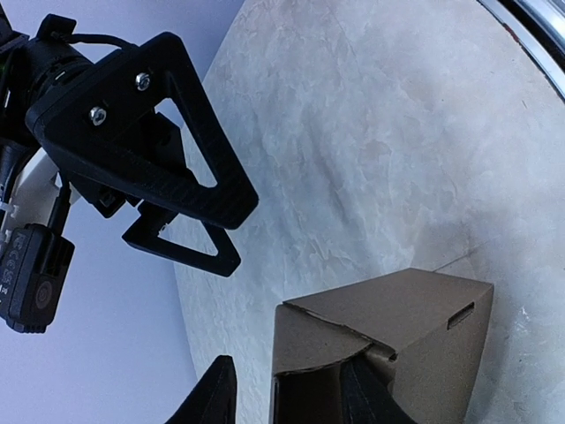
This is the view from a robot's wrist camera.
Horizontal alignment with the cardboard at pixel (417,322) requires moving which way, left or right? right
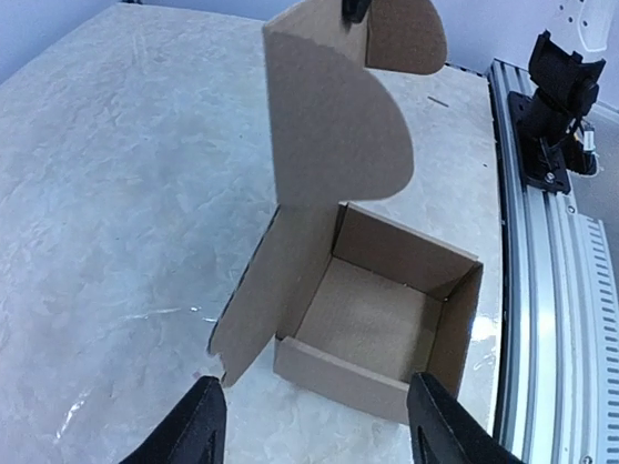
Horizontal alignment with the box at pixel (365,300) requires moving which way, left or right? right
